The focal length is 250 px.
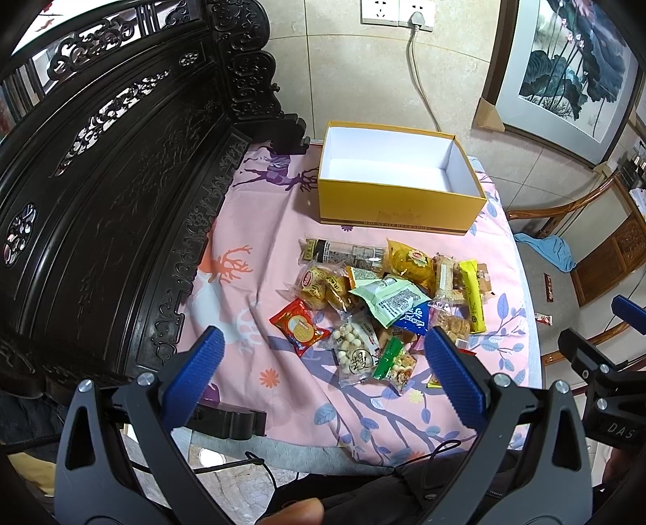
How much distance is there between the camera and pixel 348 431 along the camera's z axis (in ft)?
0.94

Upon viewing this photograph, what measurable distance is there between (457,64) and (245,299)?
0.74m

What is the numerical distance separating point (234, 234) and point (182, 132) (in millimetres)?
242

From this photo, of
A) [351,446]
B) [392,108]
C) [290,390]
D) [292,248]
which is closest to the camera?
[351,446]

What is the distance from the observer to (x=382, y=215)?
1.531 ft

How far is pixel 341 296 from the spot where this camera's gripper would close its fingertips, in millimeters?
251

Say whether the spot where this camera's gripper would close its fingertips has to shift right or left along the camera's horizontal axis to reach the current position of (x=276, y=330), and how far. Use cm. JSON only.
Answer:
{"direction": "left", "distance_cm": 7.4}

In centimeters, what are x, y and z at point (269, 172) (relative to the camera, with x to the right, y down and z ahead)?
(-13.7, -21.8, 60.4)

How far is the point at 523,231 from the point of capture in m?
0.88

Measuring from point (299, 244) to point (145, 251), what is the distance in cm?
28.8

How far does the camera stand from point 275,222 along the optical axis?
1.704 ft

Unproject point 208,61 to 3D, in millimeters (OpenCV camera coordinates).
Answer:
(-256, -439, 383)

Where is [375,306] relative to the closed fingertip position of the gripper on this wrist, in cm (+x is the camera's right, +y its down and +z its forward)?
(7.5, 3.4, 20.8)

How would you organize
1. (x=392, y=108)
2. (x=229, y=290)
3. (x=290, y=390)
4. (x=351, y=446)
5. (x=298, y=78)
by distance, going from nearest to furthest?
(x=351, y=446) < (x=290, y=390) < (x=229, y=290) < (x=298, y=78) < (x=392, y=108)

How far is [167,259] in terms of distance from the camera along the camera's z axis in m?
0.36

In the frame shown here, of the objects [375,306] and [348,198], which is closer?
[375,306]

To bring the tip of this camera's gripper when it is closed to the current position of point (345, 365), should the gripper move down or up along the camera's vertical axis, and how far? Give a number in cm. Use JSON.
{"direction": "down", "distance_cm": 12.7}

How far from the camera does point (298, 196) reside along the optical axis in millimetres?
549

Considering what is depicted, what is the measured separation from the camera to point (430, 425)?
300 mm

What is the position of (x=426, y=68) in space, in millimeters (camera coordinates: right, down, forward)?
(263, -474, 450)

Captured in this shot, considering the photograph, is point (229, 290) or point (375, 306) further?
point (229, 290)

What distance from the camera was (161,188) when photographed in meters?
0.34

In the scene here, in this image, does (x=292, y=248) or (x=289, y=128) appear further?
(x=289, y=128)

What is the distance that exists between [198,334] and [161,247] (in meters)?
0.17

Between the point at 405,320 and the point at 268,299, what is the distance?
0.23 meters

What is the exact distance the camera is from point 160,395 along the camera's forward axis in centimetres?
6.1

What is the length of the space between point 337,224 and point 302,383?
31.5 centimetres
